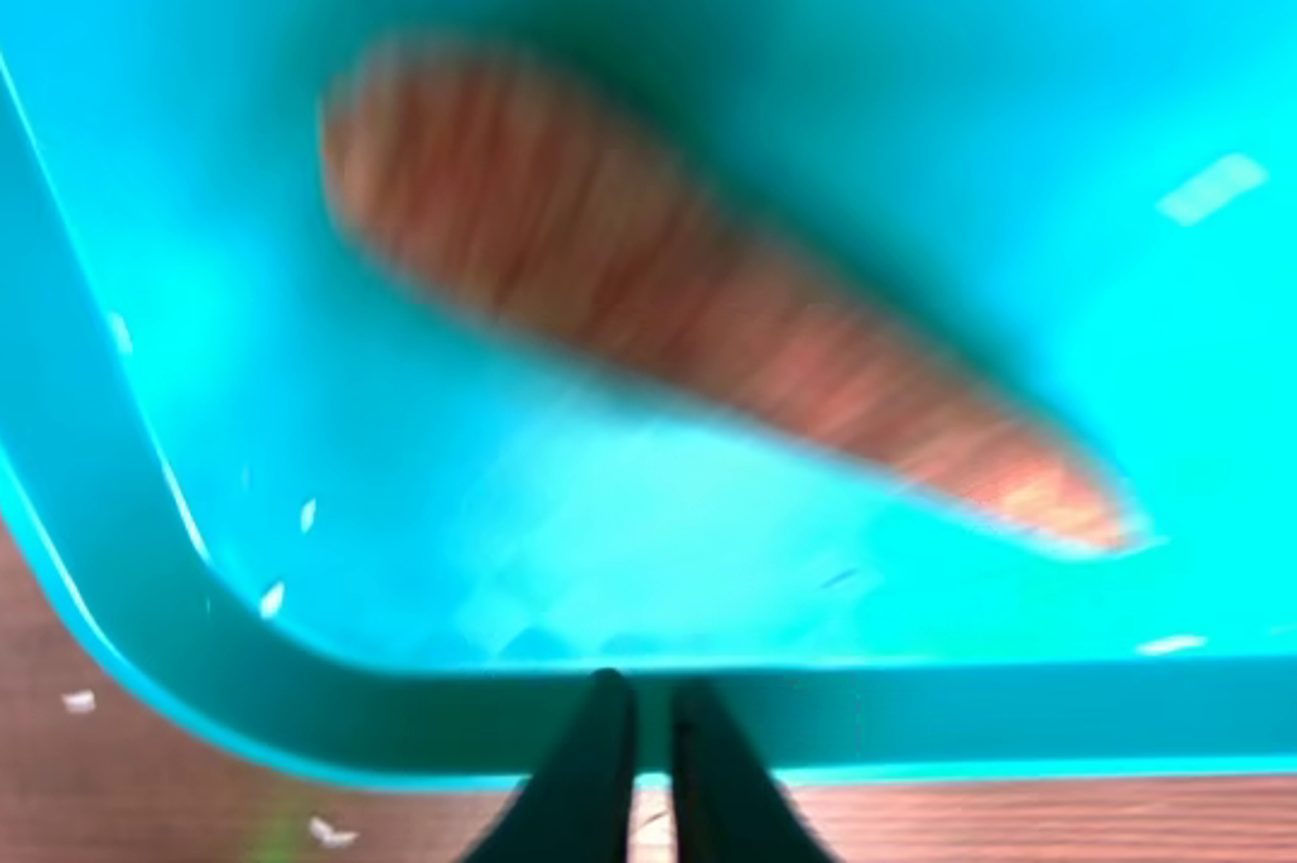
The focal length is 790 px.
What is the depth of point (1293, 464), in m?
0.12
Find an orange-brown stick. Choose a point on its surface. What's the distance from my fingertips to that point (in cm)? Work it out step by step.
Where the fingertips would meet: pixel (648, 708), depth: about 9.5 cm
Orange-brown stick: pixel (505, 189), depth: about 9.2 cm
Forward = object depth - fingertip depth = 9.2 - 9.5 = -0.3 cm
Right of the fingertips: about -1.7 cm
Down from the fingertips: about -6.2 cm
Distance = sqrt(forward^2 + right^2 + down^2) = sqrt((-0.3)^2 + (-1.7)^2 + (-6.2)^2) = 6.4 cm
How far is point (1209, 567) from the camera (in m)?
0.13
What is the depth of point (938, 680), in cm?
14.4
